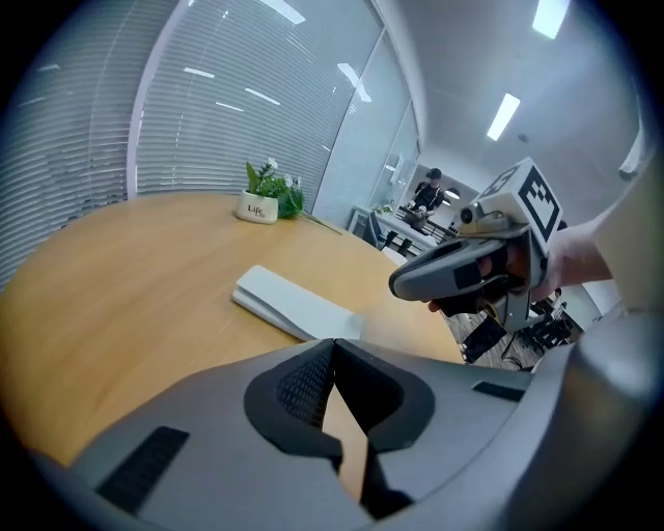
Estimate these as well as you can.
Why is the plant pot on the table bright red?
The plant pot is not red; it is white.
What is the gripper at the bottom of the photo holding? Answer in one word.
Nothing
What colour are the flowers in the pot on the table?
The flowers are white.
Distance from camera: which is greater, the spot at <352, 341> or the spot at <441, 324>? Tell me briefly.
The spot at <441, 324> sits farther back.
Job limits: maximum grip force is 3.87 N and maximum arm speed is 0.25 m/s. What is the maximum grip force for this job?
The maximum grip force is 3.87 N.
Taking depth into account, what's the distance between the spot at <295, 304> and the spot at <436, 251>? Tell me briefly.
roughly 20.1 centimeters
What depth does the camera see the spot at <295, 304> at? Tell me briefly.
Roughly 20.6 centimeters.
